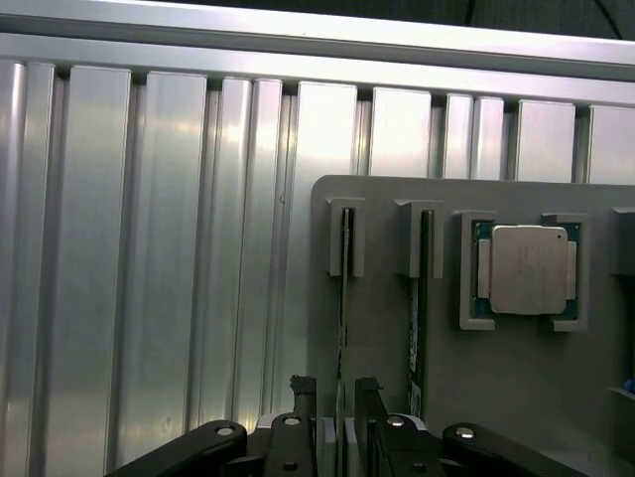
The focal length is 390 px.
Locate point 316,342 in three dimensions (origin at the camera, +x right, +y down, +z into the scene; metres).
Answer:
(0.000, 0.051, 0.199)

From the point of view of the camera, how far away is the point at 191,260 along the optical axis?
0.20m

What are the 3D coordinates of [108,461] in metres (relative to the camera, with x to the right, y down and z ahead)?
(-0.108, 0.114, 0.201)

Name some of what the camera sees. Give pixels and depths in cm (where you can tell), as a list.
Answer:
- square silver-lidded processor (525,269): 18.8 cm
- ram (346,309)
- ribbed aluminium tabletop (150,249): 20.3 cm
- flat grey plastic holder (496,398): 20.0 cm

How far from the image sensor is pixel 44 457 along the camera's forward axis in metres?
0.20

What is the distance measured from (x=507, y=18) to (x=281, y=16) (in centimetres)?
116.5

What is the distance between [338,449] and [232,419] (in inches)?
2.37

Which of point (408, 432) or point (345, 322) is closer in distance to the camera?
point (408, 432)

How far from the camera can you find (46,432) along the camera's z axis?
0.20m

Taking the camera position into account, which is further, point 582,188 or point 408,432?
point 582,188

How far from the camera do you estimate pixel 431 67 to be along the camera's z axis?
209 millimetres

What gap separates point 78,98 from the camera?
0.20 m

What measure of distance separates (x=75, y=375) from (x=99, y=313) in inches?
1.35

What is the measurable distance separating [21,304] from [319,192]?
0.17 m

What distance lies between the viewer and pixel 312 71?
20.6 cm

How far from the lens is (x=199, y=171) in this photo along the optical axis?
0.20m

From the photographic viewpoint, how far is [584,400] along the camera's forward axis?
0.665 feet
